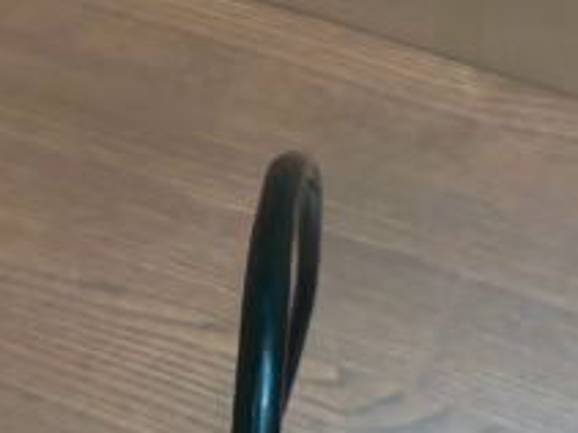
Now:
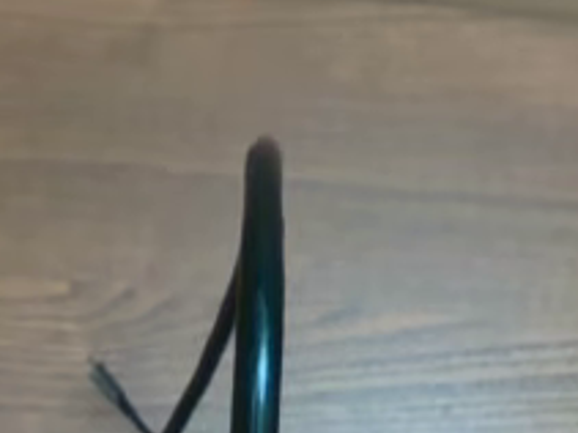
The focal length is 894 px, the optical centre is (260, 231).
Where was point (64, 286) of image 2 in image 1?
[333, 372]
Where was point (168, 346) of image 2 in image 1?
out of view
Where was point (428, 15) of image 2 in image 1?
out of view
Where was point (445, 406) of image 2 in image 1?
out of view
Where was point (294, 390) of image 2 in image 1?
out of view
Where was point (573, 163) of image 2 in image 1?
out of view
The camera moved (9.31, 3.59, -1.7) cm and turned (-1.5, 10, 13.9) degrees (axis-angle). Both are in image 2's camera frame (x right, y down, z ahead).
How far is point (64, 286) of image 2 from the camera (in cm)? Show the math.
Match in image 1: (333, 372)
Lens distortion: small
With the camera's turn undone = (333, 372) rotated by (1.5, -10, -13.9) degrees = (207, 345)
Shift in x = 207 - 64 = 143 px
Pixels from centre = 207 - 260 = -53 px
Depth = (focal length * move right - pixels from centre * move ahead) / shift = (894 * 9.31 - (-53) * (-1.7)) / 143 = (8323.14 - 90.1) / 143 = 8233.04 / 143 = 57.6 cm
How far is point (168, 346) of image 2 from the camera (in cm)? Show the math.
Match in image 1: out of view, so can't triangulate
Depth ≈ 55.7 cm
